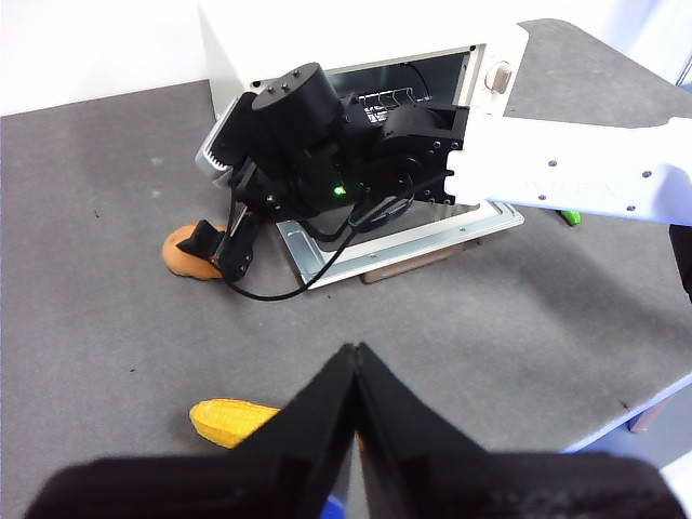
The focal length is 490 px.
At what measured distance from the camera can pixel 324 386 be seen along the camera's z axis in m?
0.102

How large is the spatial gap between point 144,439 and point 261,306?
0.576 ft

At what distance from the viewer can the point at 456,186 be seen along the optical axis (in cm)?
36.7

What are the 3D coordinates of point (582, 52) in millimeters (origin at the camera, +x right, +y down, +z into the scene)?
(465, -424, 1007)

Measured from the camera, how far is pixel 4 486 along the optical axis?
1.372 ft

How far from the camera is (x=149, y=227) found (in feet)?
2.058

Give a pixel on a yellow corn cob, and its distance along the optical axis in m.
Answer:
(233, 423), 0.428 m

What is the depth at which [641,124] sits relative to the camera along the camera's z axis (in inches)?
33.02

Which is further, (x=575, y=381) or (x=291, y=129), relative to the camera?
(x=575, y=381)

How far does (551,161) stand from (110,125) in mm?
679

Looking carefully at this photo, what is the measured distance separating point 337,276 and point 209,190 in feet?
0.857

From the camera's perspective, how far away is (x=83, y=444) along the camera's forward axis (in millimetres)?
446

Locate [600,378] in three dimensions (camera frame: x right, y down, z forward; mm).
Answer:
(259, 125, 519)

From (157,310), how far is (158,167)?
25.6cm

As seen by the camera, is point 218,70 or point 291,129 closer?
point 291,129

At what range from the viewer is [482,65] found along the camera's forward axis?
59.8 cm

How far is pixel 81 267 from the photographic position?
1.896ft

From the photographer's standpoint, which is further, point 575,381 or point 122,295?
point 122,295
